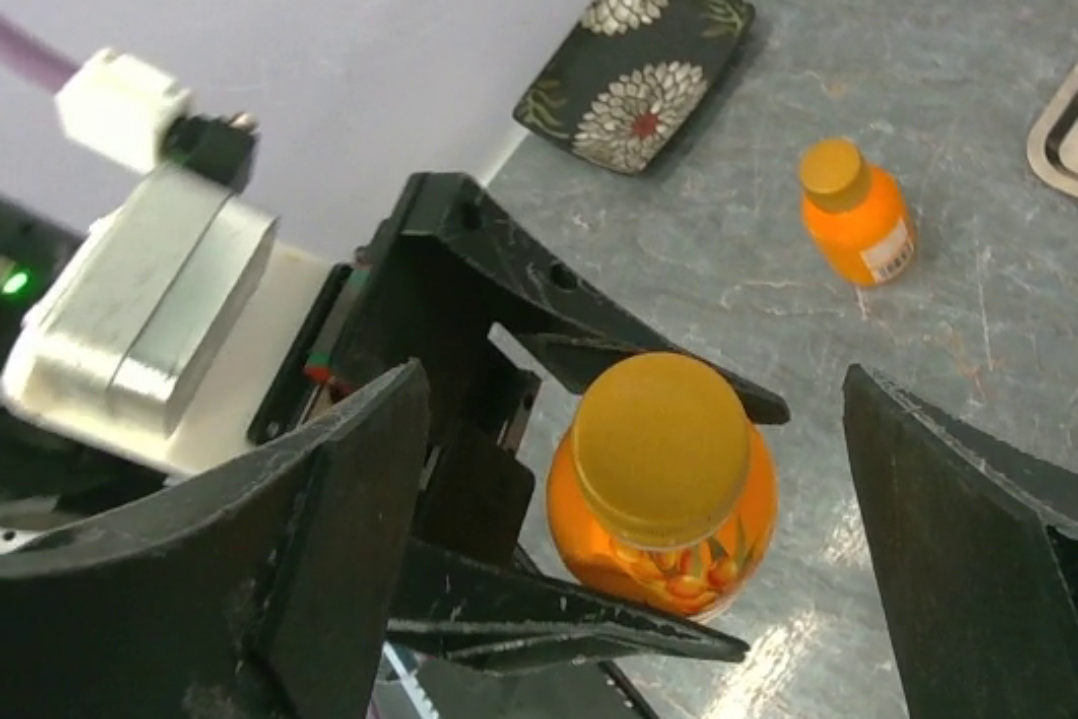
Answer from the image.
Operator: Along a one-metre shelf, which could you line up fewer of, end to end: the patterned plate near x=656, y=37 or the cap near x=660, y=423?
Robot: the patterned plate
Operator: If one were laid flat on top of the other, which could completely hide the other from above, the patterned plate near x=656, y=37 or the cap near x=660, y=423?
Robot: the patterned plate
